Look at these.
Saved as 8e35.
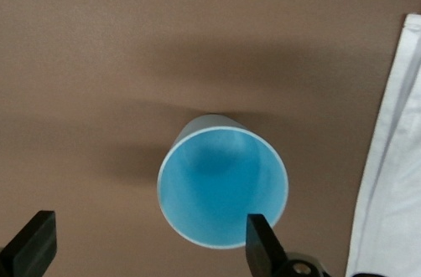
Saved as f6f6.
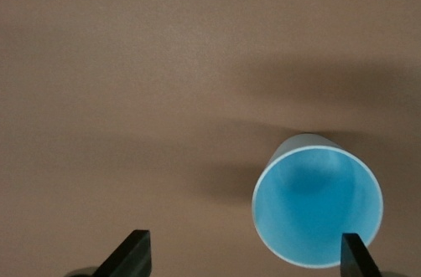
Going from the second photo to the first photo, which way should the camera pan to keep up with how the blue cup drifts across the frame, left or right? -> left
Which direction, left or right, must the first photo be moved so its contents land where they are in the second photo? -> right
